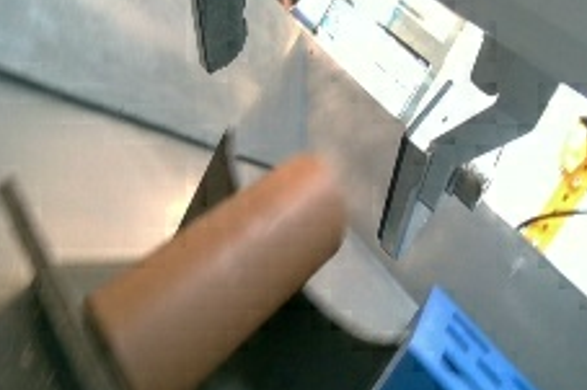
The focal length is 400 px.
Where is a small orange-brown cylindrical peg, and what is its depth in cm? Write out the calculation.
Location: (174, 318)
Opposite edges: (117, 365), (329, 172)
Size in the image = √((329 - 117)² + (365 - 172)²) = 287 px
Physical size ≈ 10.0 cm
Depth = focal length · physical size / size in the image = 400 · 10.0 / 287 = 13.9 cm
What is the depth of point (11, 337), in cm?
14.7
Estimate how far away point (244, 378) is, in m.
0.203
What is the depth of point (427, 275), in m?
0.568
